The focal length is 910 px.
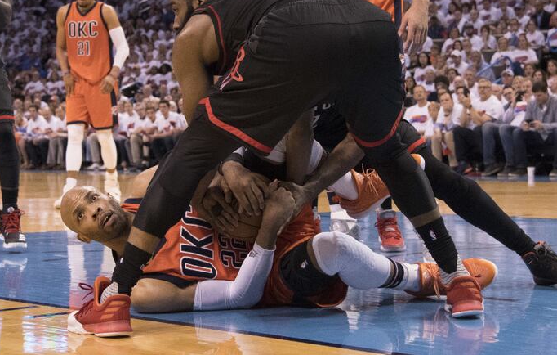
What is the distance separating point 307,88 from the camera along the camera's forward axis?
101 inches

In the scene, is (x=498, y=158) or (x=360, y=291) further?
(x=498, y=158)

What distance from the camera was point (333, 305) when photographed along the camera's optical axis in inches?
124

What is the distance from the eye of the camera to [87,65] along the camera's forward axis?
26.2 ft

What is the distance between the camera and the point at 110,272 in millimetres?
3995

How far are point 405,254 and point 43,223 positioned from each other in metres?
3.03

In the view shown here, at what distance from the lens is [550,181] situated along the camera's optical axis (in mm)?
10268

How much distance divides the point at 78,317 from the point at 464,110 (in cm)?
945

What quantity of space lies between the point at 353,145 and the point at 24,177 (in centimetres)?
1134

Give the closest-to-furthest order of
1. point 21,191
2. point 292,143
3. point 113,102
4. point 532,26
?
1. point 292,143
2. point 113,102
3. point 21,191
4. point 532,26

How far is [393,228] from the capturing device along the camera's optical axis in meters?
4.65

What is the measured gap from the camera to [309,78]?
257 centimetres

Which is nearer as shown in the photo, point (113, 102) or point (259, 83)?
point (259, 83)

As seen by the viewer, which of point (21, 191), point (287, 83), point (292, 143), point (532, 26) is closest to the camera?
point (287, 83)

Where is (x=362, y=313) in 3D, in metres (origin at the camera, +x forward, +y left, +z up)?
(3.03, -0.28, -0.45)

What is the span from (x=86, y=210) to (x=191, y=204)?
353mm

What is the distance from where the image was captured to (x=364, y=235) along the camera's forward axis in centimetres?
543

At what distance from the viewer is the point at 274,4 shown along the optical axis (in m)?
2.68

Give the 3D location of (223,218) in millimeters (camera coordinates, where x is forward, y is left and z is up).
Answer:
(3061, 185, -138)

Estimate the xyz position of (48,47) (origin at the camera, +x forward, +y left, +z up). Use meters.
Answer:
(23.29, 5.86, 3.32)

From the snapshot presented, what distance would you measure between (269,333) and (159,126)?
12120 mm

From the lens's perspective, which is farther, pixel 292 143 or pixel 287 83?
pixel 292 143

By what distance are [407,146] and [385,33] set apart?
0.91m
